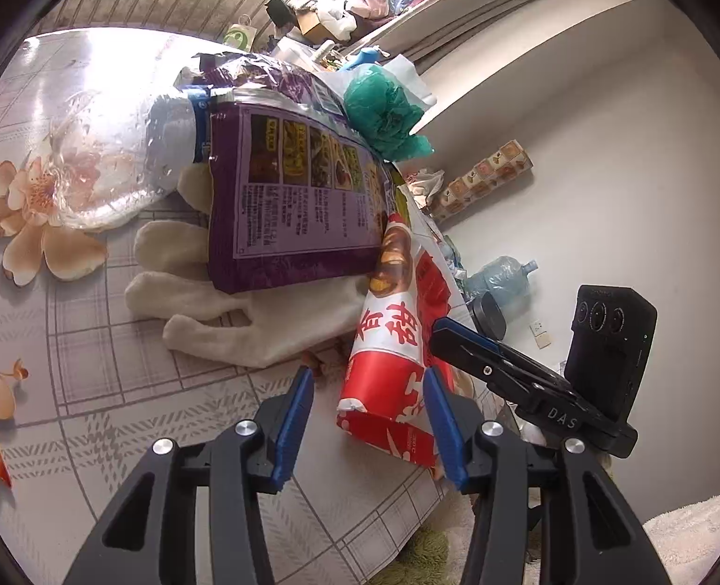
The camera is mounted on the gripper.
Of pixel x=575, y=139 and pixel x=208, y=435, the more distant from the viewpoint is pixel x=575, y=139.
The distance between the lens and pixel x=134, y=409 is 9.1 centimeters.
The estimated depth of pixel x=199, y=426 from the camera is 10.9 centimeters.
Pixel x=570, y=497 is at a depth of 4.3 centimeters.
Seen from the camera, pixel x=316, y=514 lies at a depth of 11.9 centimeters.
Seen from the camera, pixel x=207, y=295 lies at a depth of 13.6 centimeters.
